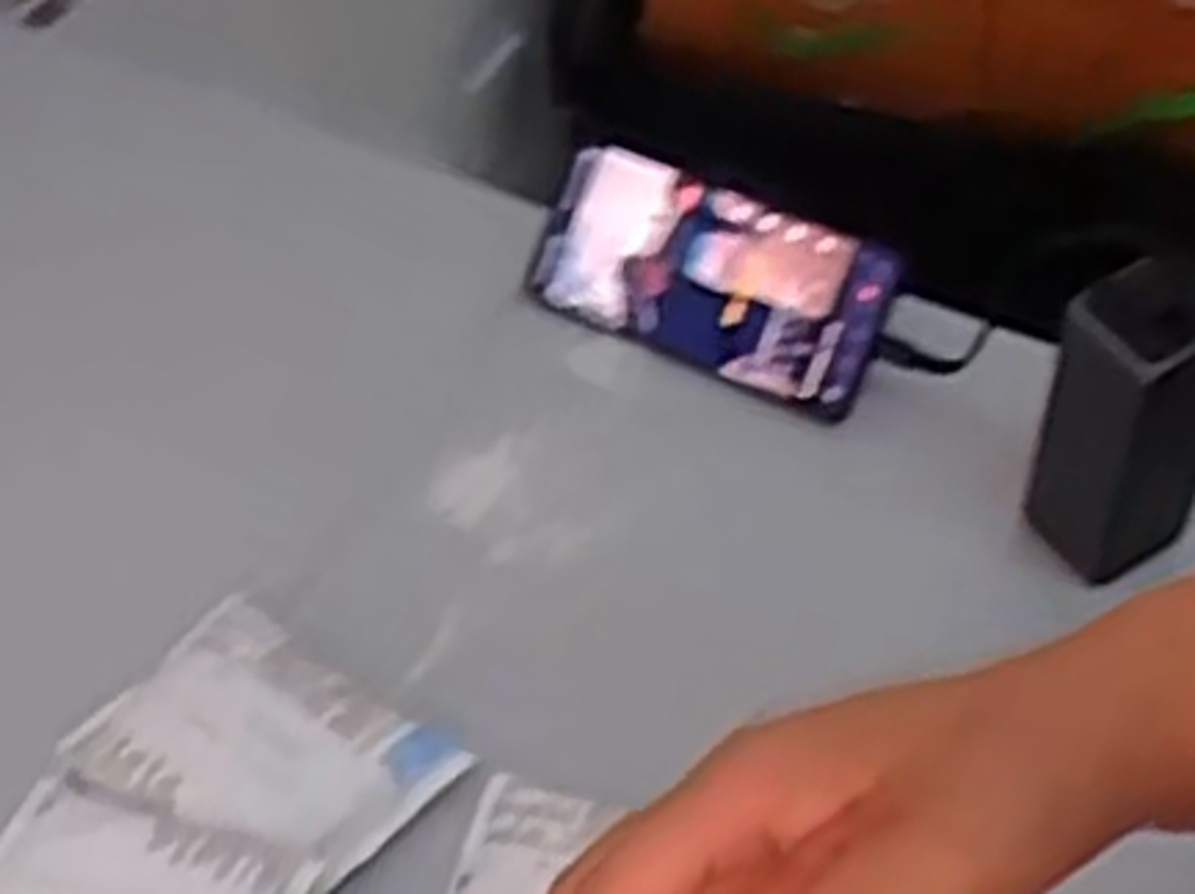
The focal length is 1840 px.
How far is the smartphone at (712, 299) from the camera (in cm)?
81.6
